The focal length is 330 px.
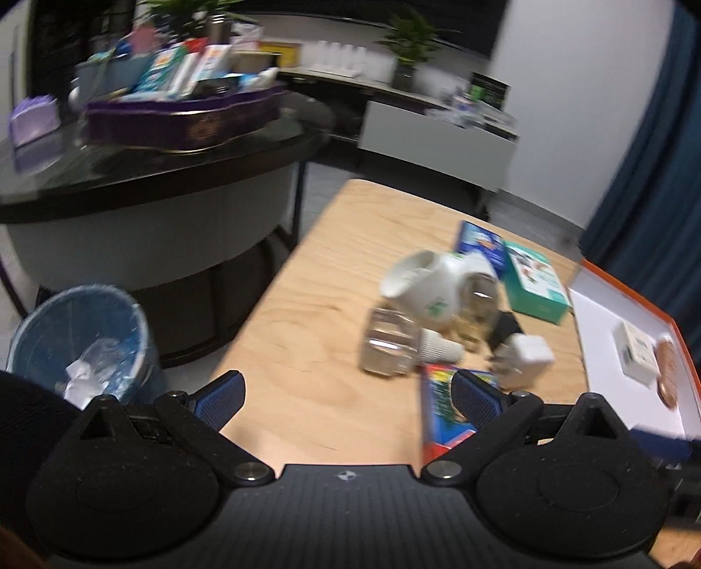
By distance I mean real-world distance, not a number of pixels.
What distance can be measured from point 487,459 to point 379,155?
1849 millimetres

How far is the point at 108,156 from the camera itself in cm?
29.0

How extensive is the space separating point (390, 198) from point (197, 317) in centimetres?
45.1

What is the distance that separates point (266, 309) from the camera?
263mm

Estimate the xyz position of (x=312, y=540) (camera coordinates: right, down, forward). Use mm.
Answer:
(-6, 38, 41)

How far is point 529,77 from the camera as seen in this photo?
1.19 metres

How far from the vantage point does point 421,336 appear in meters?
0.24

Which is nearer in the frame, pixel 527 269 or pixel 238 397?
pixel 238 397

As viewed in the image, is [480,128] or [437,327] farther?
[480,128]

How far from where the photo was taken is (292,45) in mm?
1193

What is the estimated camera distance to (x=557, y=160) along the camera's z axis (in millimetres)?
1432

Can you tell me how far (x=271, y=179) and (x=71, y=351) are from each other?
44.3 centimetres

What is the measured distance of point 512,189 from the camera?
1.65 metres

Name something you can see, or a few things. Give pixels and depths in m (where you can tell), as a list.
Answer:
- white plug-in diffuser (527, 357): 0.223 m
- blue wastebasket (88, 337): 0.390 m
- wooden desk (316, 307): 0.277 m
- clear glass bottle (388, 348)
- purple tray (184, 121): 0.289 m
- teal box (535, 280): 0.331 m

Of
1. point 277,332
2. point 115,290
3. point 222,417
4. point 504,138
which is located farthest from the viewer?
point 504,138

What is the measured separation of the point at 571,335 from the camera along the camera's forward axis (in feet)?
1.07

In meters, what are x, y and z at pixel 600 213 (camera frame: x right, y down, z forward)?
(1.415, -0.485, 1.385)

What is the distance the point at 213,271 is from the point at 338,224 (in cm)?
27.8
